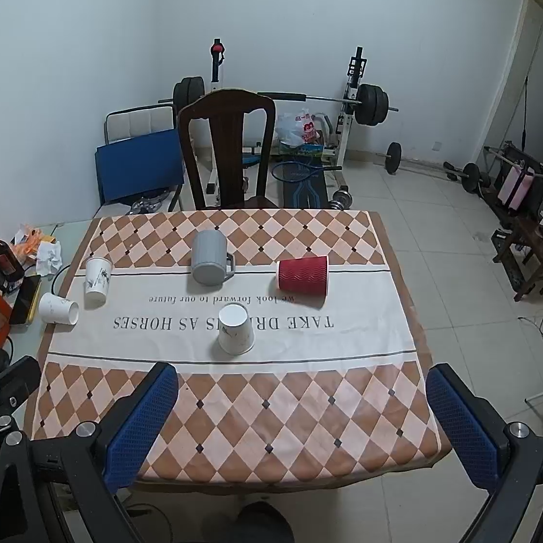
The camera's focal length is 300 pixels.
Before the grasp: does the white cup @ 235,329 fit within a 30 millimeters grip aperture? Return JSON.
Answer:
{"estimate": false}
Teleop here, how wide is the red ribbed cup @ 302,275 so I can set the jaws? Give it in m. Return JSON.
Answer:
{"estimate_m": 0.105}
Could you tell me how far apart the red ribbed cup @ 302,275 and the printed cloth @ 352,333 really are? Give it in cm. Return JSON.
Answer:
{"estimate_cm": 16.0}
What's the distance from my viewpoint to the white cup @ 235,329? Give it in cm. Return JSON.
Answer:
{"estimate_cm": 50.5}
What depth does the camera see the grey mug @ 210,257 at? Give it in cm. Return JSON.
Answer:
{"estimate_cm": 61.4}
